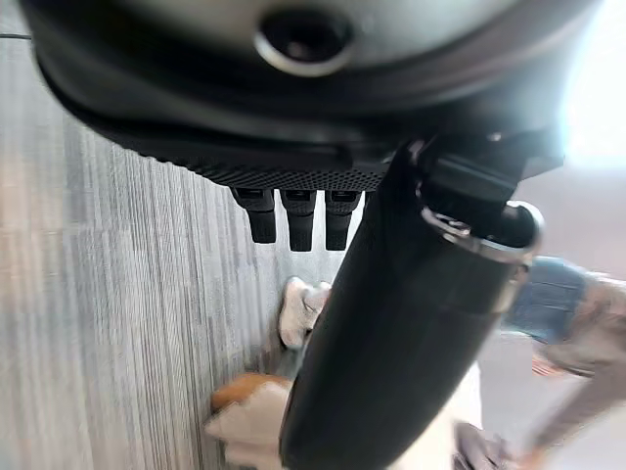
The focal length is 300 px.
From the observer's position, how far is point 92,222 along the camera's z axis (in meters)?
0.605

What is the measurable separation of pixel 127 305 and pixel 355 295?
72.7 cm

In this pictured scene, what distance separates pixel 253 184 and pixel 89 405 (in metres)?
0.699

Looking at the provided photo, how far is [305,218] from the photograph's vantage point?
0.165 metres

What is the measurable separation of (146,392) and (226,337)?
0.213 m

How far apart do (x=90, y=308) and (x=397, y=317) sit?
0.725 m

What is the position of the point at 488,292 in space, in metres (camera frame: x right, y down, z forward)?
(0.027, 0.008, 0.050)

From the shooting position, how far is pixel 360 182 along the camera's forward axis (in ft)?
0.305

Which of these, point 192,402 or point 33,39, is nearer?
point 33,39

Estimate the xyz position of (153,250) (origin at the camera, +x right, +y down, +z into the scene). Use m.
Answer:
(-0.400, 0.008, 0.682)

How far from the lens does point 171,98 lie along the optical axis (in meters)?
0.049

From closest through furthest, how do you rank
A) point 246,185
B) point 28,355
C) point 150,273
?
point 246,185
point 28,355
point 150,273

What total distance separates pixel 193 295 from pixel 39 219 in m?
0.327

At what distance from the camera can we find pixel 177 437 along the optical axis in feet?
2.204

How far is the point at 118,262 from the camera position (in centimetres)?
62.9

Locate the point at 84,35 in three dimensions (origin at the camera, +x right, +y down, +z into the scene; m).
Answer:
(-0.035, -0.030, 0.042)

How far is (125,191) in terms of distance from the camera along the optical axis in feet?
2.154

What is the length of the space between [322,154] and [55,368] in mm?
720

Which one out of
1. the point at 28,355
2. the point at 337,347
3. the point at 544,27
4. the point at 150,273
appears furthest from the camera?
the point at 150,273

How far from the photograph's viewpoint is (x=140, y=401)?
62.1 centimetres

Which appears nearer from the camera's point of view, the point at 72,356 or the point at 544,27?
the point at 544,27

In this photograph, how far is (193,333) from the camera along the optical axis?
28.76 inches
